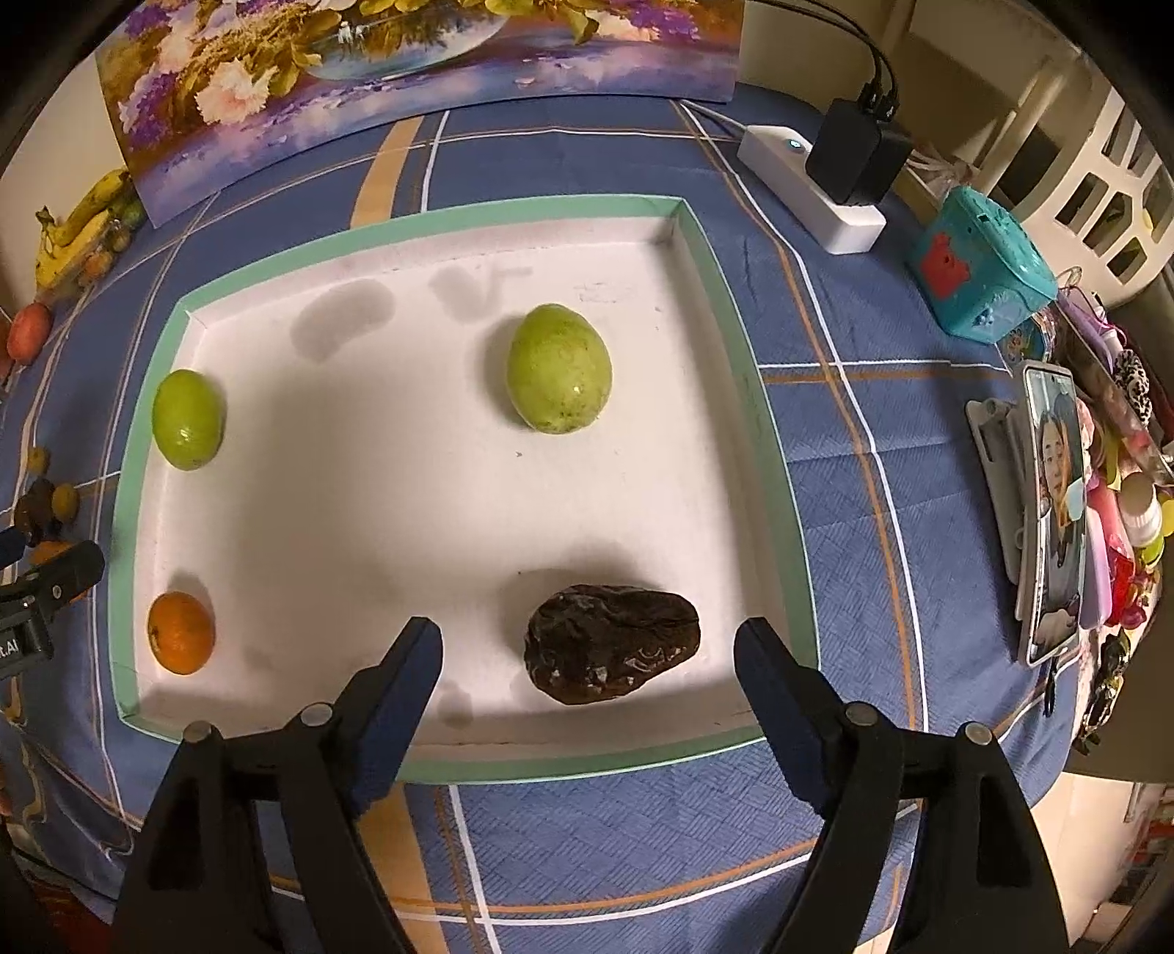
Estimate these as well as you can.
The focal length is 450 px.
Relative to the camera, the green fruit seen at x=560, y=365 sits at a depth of 14.4cm.
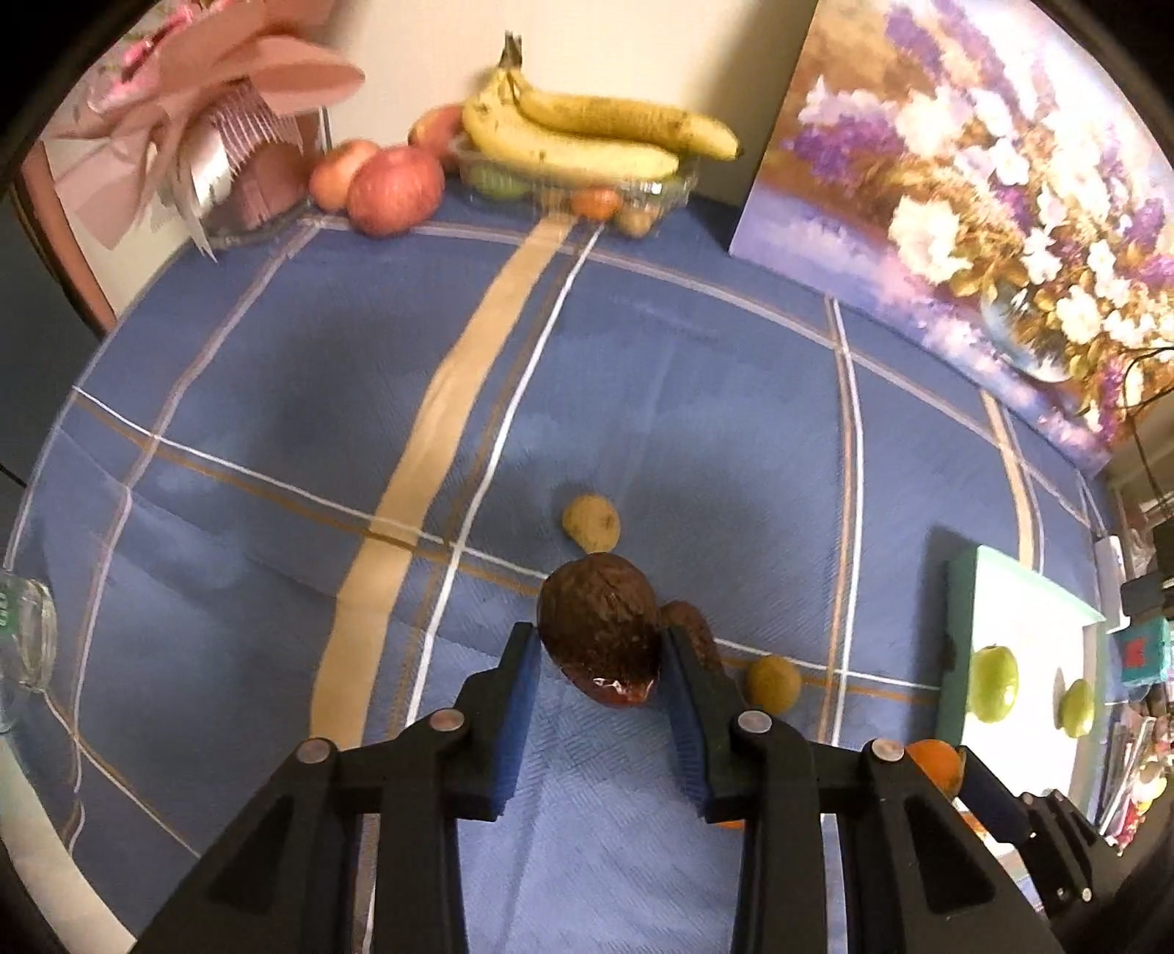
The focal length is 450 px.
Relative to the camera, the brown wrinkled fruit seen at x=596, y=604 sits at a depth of 11.8cm.
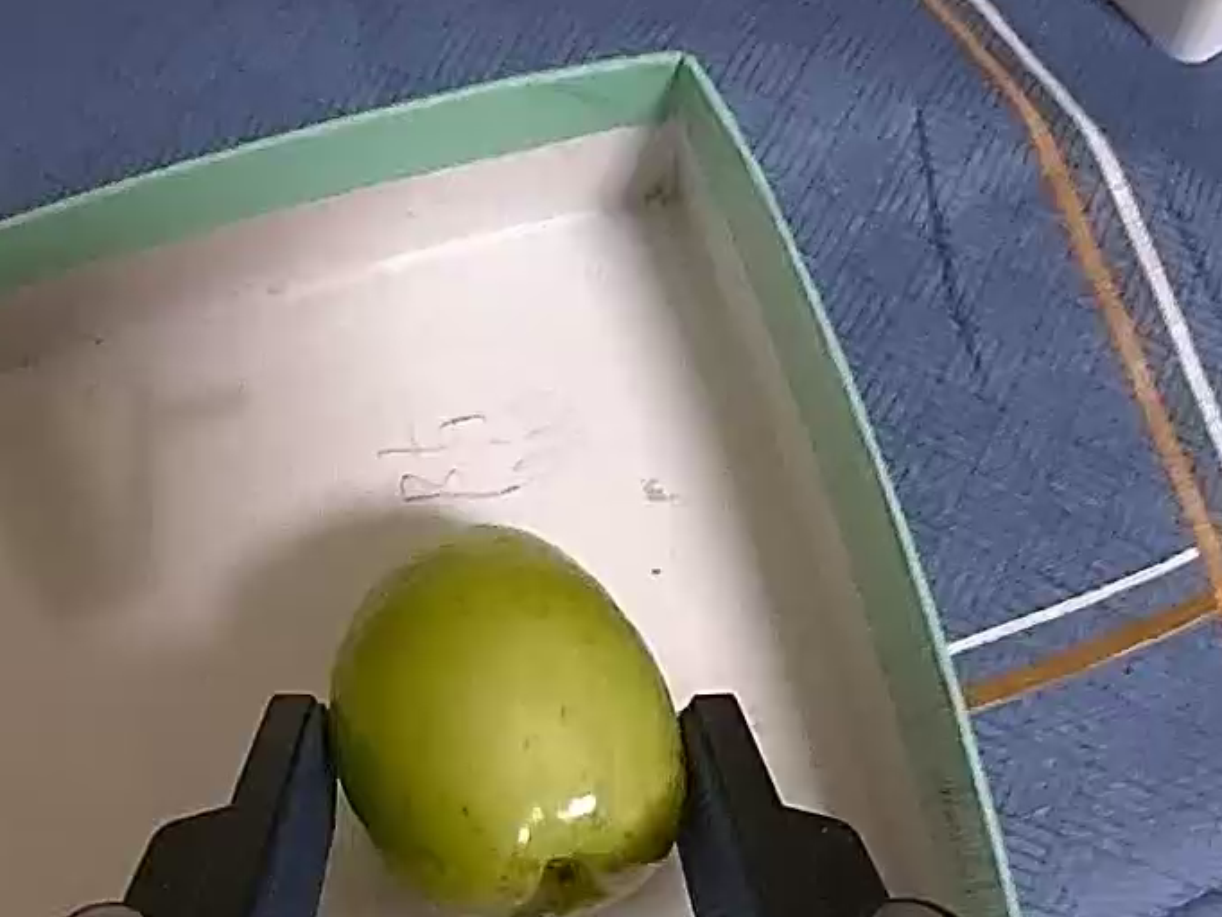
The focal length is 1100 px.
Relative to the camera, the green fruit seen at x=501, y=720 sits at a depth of 10.3cm.
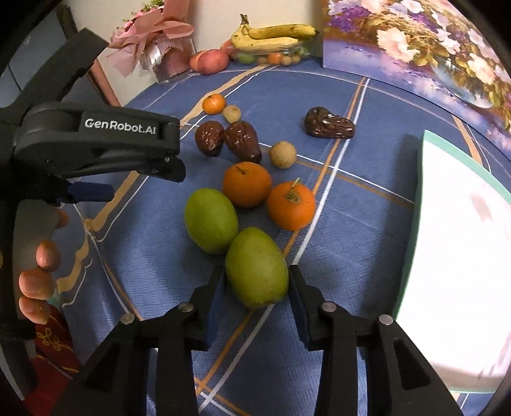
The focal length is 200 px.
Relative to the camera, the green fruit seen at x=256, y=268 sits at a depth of 10.5cm.
